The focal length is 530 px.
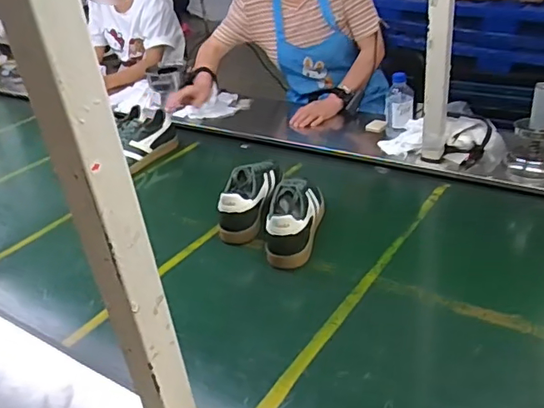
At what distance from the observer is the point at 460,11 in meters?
2.305

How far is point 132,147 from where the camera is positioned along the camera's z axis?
1.490 m

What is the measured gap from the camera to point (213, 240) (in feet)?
3.676

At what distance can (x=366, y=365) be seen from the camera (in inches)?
31.08

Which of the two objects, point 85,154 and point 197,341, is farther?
point 197,341

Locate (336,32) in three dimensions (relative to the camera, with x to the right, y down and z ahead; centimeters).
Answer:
(20.0, -52.5, 160.8)

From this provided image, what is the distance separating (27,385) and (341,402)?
0.458 meters

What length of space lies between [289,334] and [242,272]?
23.9 centimetres

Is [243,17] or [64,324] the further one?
[243,17]

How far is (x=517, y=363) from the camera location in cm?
76.2

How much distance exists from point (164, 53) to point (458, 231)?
147.8 centimetres

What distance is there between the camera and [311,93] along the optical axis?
1.773 meters

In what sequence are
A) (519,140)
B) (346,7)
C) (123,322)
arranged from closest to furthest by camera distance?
(123,322) → (519,140) → (346,7)

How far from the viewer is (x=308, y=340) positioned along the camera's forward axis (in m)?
0.859

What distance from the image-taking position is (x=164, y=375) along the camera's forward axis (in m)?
0.539

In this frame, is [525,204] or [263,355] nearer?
[263,355]

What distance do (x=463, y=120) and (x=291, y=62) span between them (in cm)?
61.2

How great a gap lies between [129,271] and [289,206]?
62.6cm

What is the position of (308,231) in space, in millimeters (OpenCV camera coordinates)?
(72, 53, 1035)

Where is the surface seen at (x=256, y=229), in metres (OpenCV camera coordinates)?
(-0.033, 0.054, 1.112)

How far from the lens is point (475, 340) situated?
0.821 metres

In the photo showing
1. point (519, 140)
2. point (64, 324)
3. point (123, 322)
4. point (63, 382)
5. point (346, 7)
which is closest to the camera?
point (123, 322)
